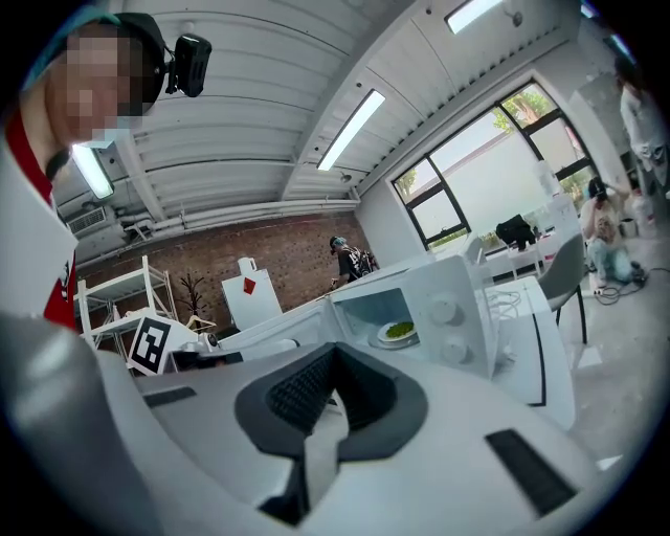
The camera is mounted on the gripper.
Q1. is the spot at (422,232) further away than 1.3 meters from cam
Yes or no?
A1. Yes.

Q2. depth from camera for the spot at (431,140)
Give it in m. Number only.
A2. 1.88

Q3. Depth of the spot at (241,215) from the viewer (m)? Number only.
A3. 1.99

